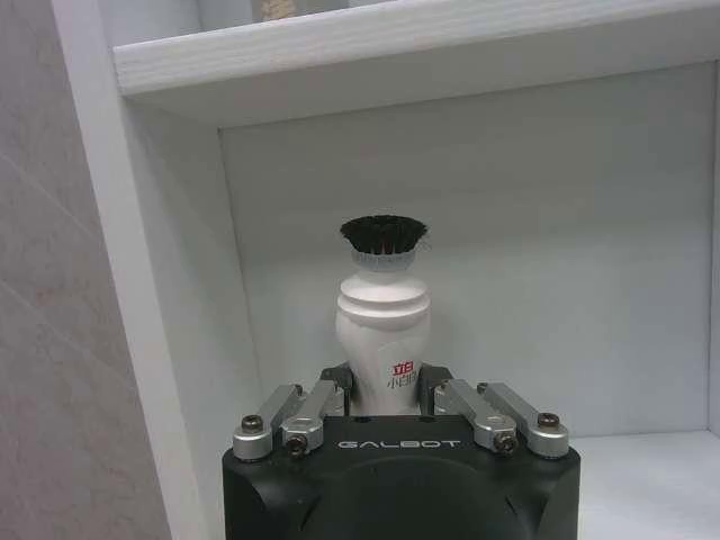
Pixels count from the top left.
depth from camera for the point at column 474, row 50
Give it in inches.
roughly 6.4 inches

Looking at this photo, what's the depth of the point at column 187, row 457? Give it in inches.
roughly 7.4 inches

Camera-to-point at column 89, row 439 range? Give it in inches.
roughly 12.2 inches

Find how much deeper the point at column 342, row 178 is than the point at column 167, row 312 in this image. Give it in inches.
roughly 2.8 inches

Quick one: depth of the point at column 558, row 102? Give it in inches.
roughly 9.1 inches

